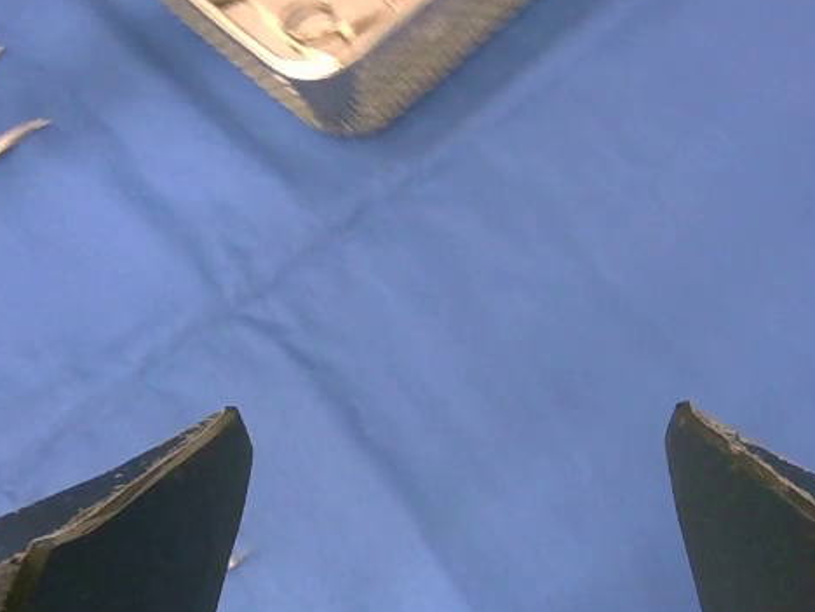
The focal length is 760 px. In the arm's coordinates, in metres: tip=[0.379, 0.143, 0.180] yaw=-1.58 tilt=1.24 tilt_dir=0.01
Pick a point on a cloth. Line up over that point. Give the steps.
Cloth: at (791, 190)
Where the gripper would land: (483, 524)
Error right in the image ≈ 0.146 m
Error up in the image ≈ 0.150 m
Image right, in the arm's axes = (cos(yaw), sin(yaw)) = (cos(-1.58), sin(-1.58)) = (-0.009, -1.000)
Image up, in the arm's axes = (-sin(yaw), cos(yaw)) = (1.000, -0.009)
Move = error right × image right + error up × image up = 0.146 × (-0.009, -1.000) + 0.150 × (1.000, -0.009) = (0.149, -0.147) m
Target = tip + move = (0.379, 0.143) + (0.149, -0.147) = (0.528, -0.004) m
Distance to move = √(0.149² + (-0.147)²) = 0.209 m
Lined up to begin with (within 0.02 m)? 0.209 ≥ 0.02, so no
